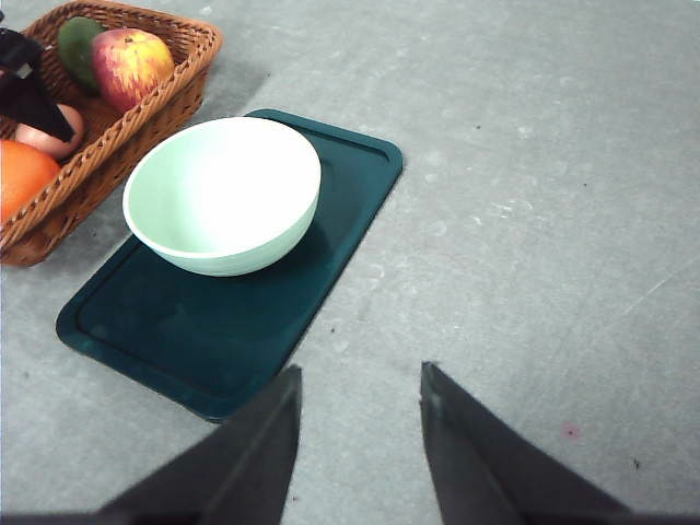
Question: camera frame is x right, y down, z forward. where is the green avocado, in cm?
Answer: (-25.9, -20.9, 45.5)

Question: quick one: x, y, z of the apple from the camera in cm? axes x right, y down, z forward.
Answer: (-18.9, -16.7, 41.5)

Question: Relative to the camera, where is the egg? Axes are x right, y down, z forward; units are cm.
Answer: (-26.9, -10.2, 40.6)

